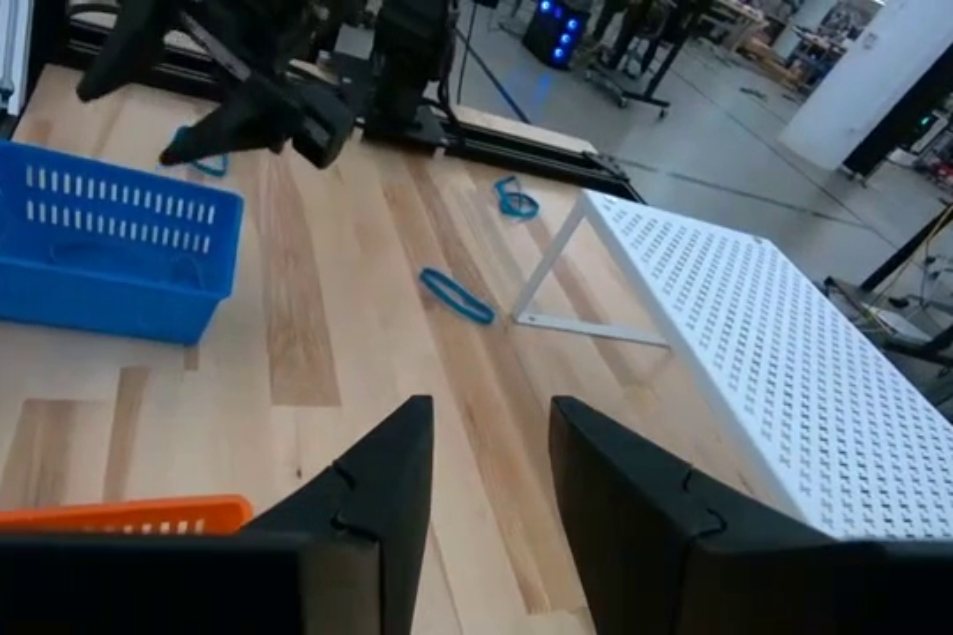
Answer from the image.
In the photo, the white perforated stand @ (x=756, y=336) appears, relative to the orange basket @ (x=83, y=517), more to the right.
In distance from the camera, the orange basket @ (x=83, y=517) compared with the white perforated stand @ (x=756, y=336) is closer.
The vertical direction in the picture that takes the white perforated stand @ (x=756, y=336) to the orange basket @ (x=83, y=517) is down.
